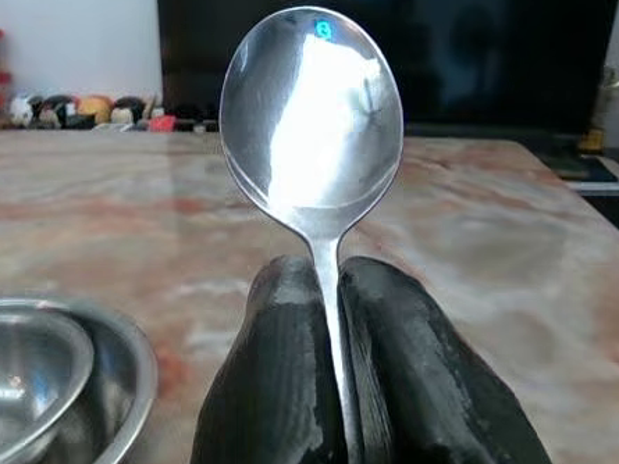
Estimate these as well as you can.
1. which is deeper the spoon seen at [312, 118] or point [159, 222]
point [159, 222]
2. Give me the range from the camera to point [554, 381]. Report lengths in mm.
roughly 306 millimeters
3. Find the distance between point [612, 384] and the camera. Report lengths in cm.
roughly 30.6 centimeters
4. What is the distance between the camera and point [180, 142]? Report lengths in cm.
roughly 84.4 centimeters
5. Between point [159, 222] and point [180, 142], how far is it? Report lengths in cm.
roughly 36.5 centimeters
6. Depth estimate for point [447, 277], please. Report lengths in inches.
roughly 16.4 inches
